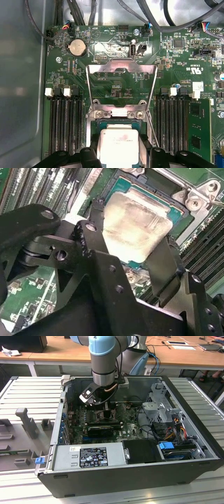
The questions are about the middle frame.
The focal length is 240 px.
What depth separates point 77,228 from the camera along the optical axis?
0.373ft

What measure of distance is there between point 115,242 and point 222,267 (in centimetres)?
8.3

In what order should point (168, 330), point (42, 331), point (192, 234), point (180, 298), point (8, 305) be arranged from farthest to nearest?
1. point (8, 305)
2. point (192, 234)
3. point (180, 298)
4. point (168, 330)
5. point (42, 331)

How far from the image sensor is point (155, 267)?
0.146 m

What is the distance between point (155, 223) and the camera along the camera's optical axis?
0.478 ft

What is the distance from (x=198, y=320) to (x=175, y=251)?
57 mm

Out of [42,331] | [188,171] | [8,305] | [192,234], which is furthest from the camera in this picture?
[8,305]

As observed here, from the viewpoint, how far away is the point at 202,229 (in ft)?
0.512

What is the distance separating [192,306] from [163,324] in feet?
0.059

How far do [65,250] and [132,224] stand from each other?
5.5 cm

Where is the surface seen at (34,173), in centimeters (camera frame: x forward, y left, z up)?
(13.5, 4.4, 4.5)

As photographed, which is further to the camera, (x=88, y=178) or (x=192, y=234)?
(x=192, y=234)

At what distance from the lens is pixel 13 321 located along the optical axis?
0.725 feet

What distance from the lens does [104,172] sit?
0.442 ft

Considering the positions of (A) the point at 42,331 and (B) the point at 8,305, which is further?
(B) the point at 8,305

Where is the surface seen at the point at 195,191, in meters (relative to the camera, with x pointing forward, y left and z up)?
(0.136, -0.048, 0.035)

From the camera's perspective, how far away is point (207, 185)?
0.138m

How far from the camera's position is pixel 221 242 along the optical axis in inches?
6.31

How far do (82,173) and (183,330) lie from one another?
9.7 centimetres

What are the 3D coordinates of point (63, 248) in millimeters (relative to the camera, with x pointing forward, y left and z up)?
(105, 21, 2)

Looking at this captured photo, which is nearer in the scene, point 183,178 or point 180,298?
point 180,298

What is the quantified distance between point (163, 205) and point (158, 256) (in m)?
0.031

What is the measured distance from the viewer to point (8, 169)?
0.128 metres
